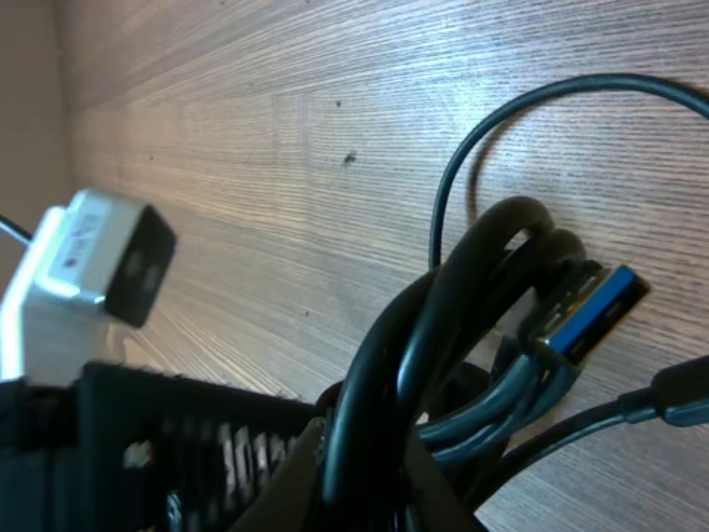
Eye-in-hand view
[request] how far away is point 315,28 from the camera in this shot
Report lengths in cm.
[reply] 29.7cm
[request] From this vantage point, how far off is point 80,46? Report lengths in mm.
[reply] 670mm
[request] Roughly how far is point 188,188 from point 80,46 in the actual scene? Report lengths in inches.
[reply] 14.9in
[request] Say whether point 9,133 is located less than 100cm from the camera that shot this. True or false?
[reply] True
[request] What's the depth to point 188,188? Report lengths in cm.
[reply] 46.9cm
